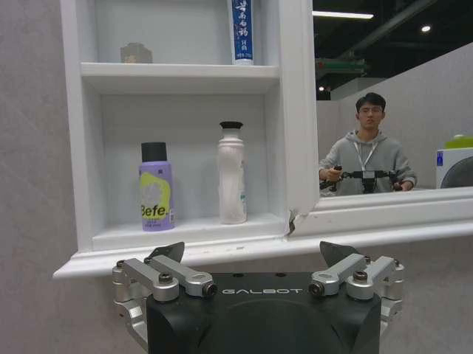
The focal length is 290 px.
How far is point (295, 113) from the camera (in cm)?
38.7
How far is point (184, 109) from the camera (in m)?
0.454
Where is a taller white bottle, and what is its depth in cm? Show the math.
Position in the image: (233, 175)
Opposite edges: (229, 121), (233, 223)
Size in pixels = √((233 − 229)² + (223 − 121)²) = 102 px
True size ≈ 14.1 cm
Depth = focal length × true size ÷ size in pixels = 290 × 14.1 ÷ 102 = 40.1 cm
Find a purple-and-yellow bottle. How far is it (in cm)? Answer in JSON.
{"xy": [156, 188], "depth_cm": 37.8}
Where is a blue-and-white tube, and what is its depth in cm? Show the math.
Position in the image: (242, 30)
Opposite edges: (229, 32), (252, 31)
Size in pixels = √((252 − 229)² + (32 − 31)²) = 23 px
True size ≈ 3.2 cm
Depth = focal length × true size ÷ size in pixels = 290 × 3.2 ÷ 23 = 40.3 cm
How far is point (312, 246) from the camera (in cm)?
38.3
